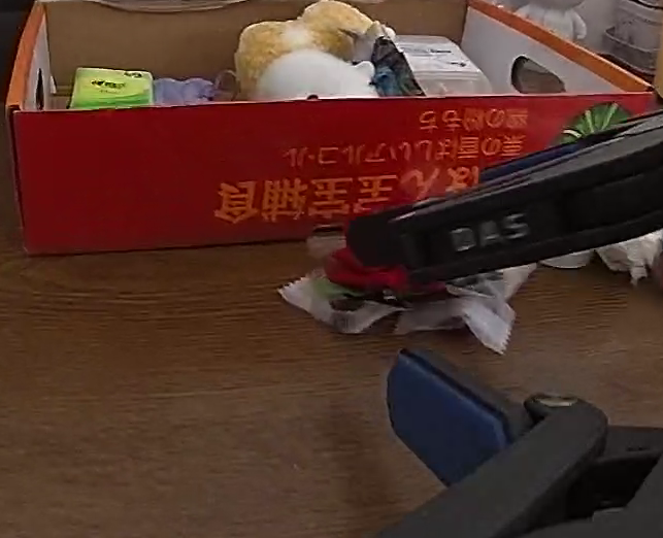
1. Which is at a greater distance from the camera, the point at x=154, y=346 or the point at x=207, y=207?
the point at x=207, y=207
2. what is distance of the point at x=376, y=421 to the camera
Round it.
approximately 26 cm
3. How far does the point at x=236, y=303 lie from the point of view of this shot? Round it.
approximately 31 cm
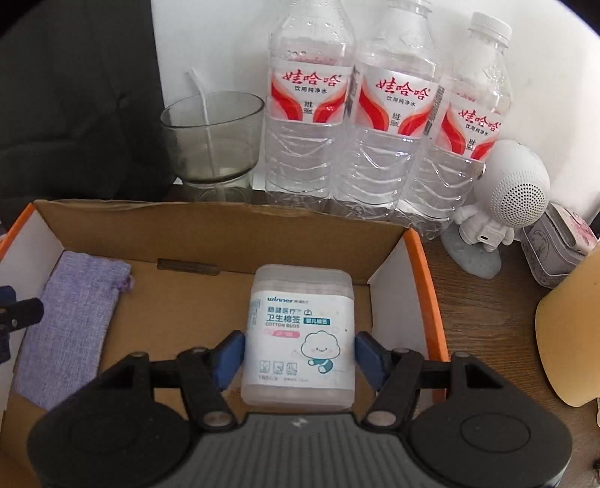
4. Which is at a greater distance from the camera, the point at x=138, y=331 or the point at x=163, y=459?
the point at x=138, y=331
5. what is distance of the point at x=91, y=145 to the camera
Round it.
approximately 14 cm
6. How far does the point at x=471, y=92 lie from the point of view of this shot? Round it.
approximately 14 cm
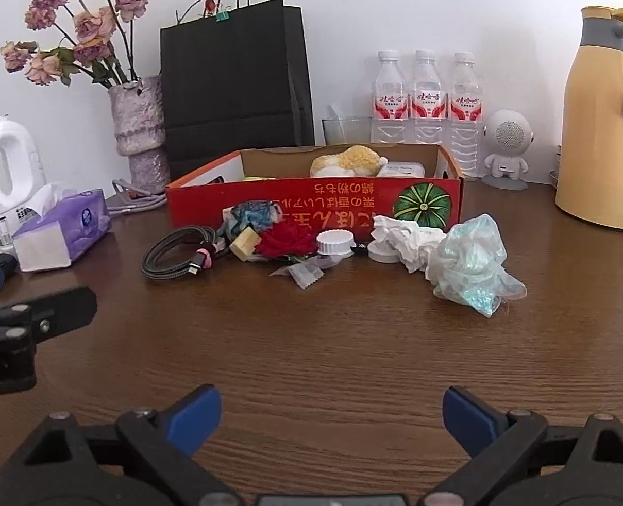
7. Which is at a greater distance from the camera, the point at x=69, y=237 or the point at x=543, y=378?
the point at x=69, y=237
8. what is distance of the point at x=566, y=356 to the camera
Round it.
approximately 21 cm
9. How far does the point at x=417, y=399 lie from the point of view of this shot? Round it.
approximately 19 cm
